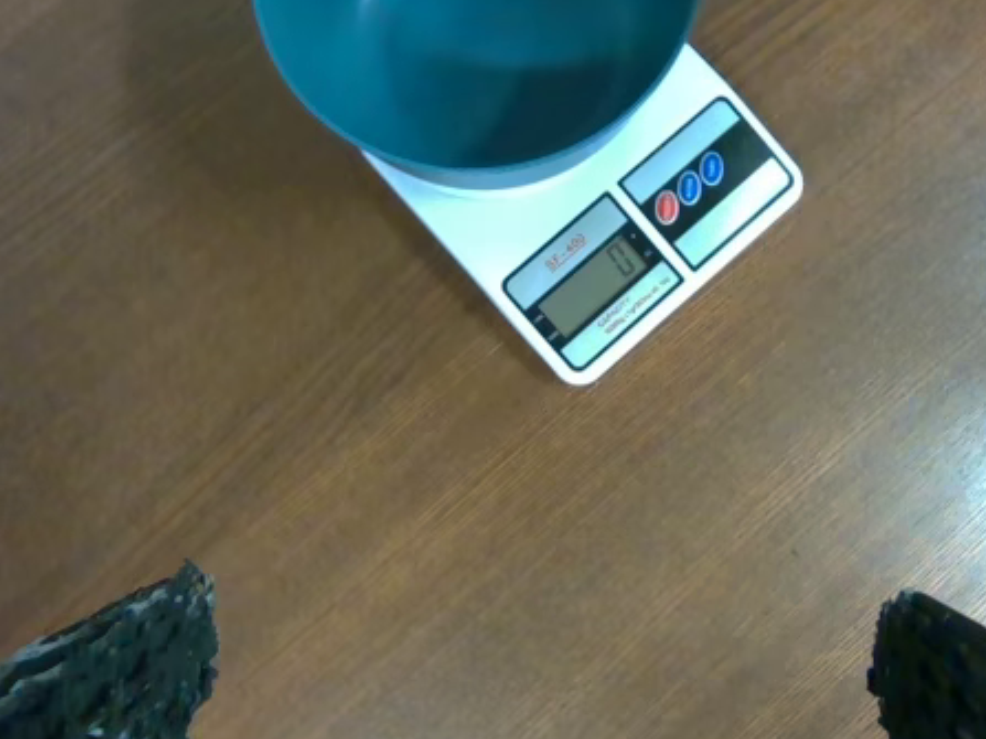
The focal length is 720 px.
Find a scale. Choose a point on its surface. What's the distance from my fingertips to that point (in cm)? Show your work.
Where the fingertips would meet: at (550, 625), depth ≈ 9.5 cm
Scale: at (587, 248), depth ≈ 33.5 cm
Ahead = object depth - fingertip depth = 33.5 - 9.5 = 24.0 cm
Right of the fingertips ≈ 1.5 cm
Down from the fingertips ≈ -9.1 cm
Total distance = √(ahead² + right² + down²) = √(24.0² + 1.5² + (-9.1)²) = 25.7 cm
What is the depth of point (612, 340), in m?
0.34
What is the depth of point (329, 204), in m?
0.36
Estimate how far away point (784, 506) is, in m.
0.34
